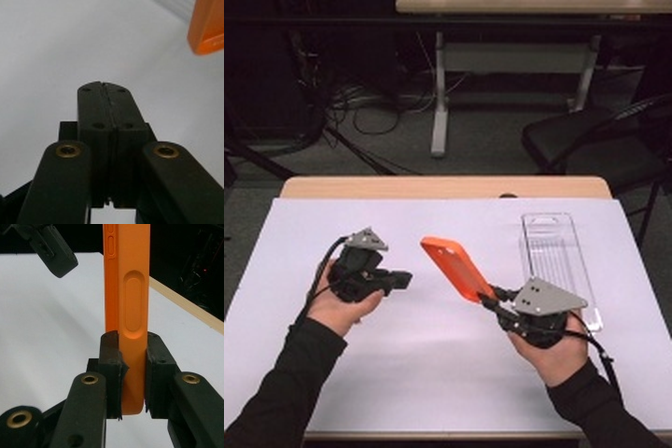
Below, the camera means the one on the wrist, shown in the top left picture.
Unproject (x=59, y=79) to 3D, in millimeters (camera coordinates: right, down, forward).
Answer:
(-46, -28, 246)

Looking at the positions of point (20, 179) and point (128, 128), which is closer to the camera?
point (128, 128)

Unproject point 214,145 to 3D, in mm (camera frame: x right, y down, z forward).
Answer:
(85, 29, 255)

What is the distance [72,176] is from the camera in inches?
2.62

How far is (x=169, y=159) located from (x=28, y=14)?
0.24 m

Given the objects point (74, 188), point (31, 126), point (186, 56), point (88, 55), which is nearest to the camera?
point (74, 188)

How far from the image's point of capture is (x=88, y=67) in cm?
26.0

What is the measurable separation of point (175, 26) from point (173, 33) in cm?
1.2

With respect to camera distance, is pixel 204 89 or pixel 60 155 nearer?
pixel 60 155

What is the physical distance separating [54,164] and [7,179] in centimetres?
14.6

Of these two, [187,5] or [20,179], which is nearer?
[20,179]

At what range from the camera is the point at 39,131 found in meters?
0.22

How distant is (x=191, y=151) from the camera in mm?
247

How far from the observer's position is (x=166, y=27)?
12.06 inches

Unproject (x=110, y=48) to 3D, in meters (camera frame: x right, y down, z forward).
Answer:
(-0.003, -0.060, 0.275)

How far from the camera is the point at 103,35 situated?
0.28 metres

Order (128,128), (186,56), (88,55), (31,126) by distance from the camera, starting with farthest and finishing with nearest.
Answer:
1. (186,56)
2. (88,55)
3. (31,126)
4. (128,128)

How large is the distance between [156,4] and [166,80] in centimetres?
9.9

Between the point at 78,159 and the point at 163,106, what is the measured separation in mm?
196

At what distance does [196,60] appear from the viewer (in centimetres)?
29.6

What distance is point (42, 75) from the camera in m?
0.24

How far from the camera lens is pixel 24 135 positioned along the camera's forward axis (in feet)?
0.71

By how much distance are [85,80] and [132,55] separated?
0.06 meters
